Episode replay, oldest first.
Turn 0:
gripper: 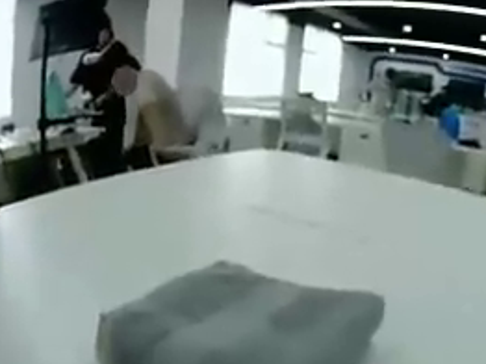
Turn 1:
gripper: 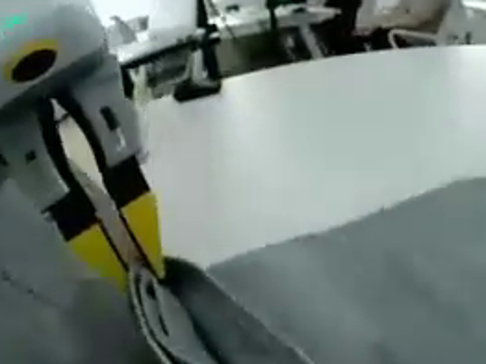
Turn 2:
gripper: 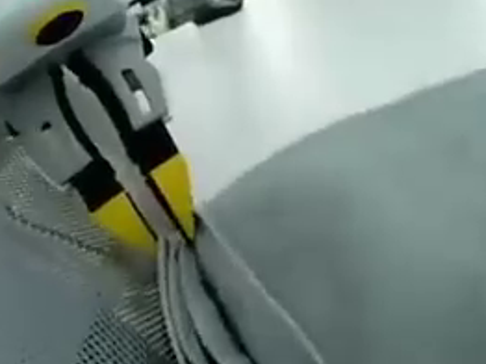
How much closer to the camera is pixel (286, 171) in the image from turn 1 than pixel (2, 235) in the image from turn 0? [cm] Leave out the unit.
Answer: 16.6
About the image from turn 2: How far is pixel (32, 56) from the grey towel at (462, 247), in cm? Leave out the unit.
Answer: 20.9
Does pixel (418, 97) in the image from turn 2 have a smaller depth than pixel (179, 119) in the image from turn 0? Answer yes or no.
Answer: yes
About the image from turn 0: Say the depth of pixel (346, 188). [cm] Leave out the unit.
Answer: 92.2
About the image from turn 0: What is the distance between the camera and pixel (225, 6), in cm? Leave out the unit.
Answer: 421.8
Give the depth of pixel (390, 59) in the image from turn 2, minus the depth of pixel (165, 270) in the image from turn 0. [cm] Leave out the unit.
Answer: -12.8
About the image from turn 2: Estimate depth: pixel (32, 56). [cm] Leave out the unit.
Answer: 15.7
